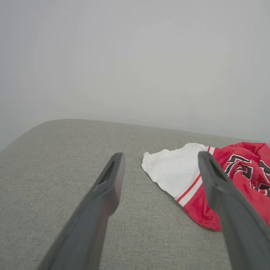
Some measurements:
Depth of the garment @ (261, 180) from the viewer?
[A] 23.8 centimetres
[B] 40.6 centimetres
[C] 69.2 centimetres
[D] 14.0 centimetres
A
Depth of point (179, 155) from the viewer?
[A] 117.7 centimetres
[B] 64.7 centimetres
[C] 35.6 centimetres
C
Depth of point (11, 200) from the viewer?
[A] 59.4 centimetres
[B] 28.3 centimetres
B
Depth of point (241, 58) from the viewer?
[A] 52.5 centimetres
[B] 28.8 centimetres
A
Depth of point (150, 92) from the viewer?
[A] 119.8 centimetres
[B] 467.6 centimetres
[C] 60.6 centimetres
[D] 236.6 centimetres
C
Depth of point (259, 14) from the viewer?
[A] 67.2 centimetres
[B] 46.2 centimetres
B
